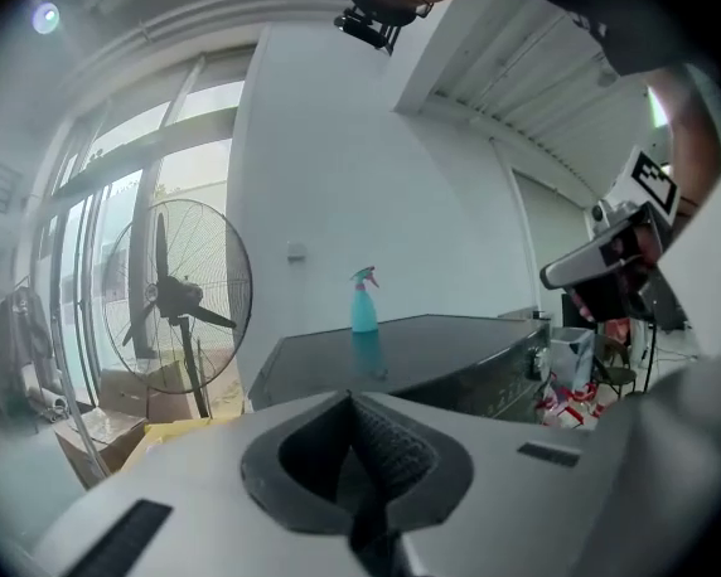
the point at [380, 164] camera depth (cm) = 113
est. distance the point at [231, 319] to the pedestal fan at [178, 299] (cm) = 26
